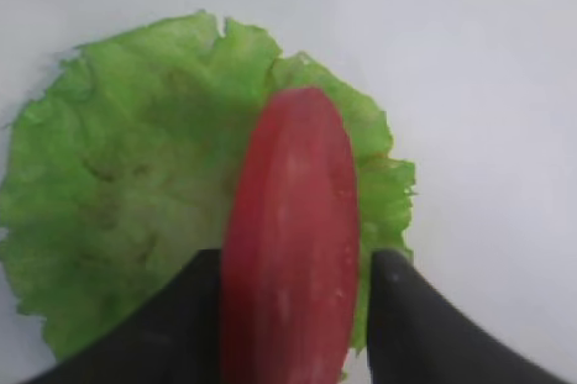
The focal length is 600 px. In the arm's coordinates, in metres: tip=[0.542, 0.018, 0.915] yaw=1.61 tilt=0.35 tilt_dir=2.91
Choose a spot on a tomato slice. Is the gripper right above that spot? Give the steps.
Tomato slice: at (290, 320)
Spot straight below the gripper: (301, 295)
Gap right in the image ≈ -0.004 m
Gap up in the image ≈ 0.000 m
Image right, in the arm's axes = (cos(yaw), sin(yaw)) = (cos(1.61), sin(1.61)) = (-0.039, 0.999)
Image up, in the arm's axes = (-sin(yaw), cos(yaw)) = (-0.999, -0.039)
Move = gap right · image right + gap up · image up = -0.004 · (-0.039, 0.999) + 0.000 · (-0.999, -0.039) = (0.000, -0.004) m
New position = tip + move = (0.542, 0.018) + (0.000, -0.004) = (0.542, 0.014) m
Length of the move = √(0.000² + (-0.004)²) = 0.004 m
Lined up (within 0.02 m)? 0.004 < 0.02, so yes
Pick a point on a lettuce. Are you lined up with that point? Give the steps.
Lettuce: at (116, 215)
Spot straight below the gripper: (301, 295)
Gap right in the image ≈ -0.047 m
Gap up in the image ≈ 0.010 m
Image right, in the arm's axes = (cos(yaw), sin(yaw)) = (cos(1.61), sin(1.61)) = (-0.039, 0.999)
Image up, in the arm's axes = (-sin(yaw), cos(yaw)) = (-0.999, -0.039)
Move = gap right · image right + gap up · image up = -0.047 · (-0.039, 0.999) + 0.010 · (-0.999, -0.039) = (-0.008, -0.047) m
New position = tip + move = (0.542, 0.018) + (-0.008, -0.047) = (0.534, -0.029) m
Length of the move = √((-0.008)² + (-0.047)²) = 0.048 m
Lined up (within 0.02 m)? 0.048 ≥ 0.02, so no
